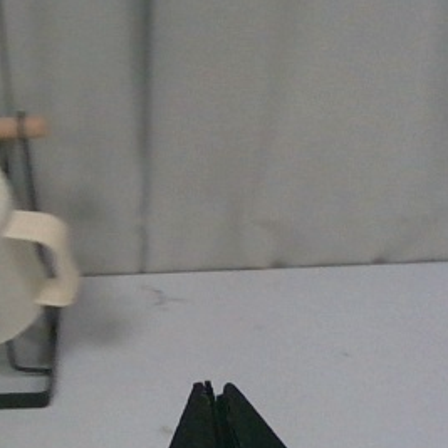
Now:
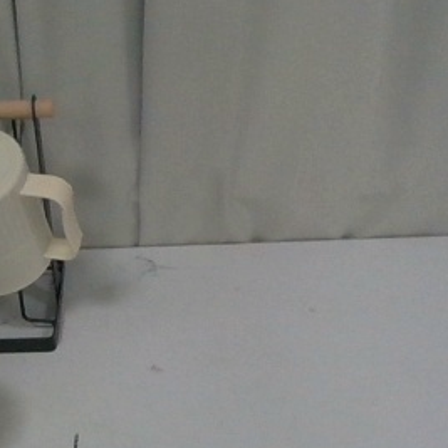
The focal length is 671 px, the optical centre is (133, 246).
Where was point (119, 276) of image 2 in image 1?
[124, 310]
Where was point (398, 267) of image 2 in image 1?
[440, 299]
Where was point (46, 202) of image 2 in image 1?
[34, 243]
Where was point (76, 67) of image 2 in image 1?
[72, 76]
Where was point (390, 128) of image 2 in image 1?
[435, 142]
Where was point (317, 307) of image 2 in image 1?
[352, 350]
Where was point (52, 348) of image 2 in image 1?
[46, 403]
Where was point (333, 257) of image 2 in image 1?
[365, 286]
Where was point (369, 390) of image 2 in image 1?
out of view
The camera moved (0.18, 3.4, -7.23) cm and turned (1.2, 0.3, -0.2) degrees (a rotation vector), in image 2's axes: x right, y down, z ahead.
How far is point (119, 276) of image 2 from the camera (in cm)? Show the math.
In image 1: (124, 310)
Lens distortion: small
With the camera's turn undone = (124, 310) rotated by (-1.2, -0.3, 0.2) degrees = (120, 324)
Disparity in y = 324 - 276 = 48 px
Pixels from centre = 324 - 246 = 78 px
Depth = (focal length × move down - pixels from centre × move ahead) / disparity = (671 × 3.4 - 78 × (-7.23)) / 48 = (2281.4 - (-563.94)) / 48 = 2845.34 / 48 = 59.3 cm
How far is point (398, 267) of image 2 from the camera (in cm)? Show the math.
In image 1: (440, 299)
Lens distortion: small
With the camera's turn undone = (440, 299) rotated by (-1.2, -0.3, 0.2) degrees = (436, 314)
Disparity in y = 314 - 267 = 47 px
Pixels from centre = 314 - 246 = 68 px
Depth = (focal length × move down - pixels from centre × move ahead) / disparity = (671 × 3.4 - 68 × (-7.23)) / 47 = (2281.4 - (-491.64)) / 47 = 2773.04 / 47 = 59.0 cm
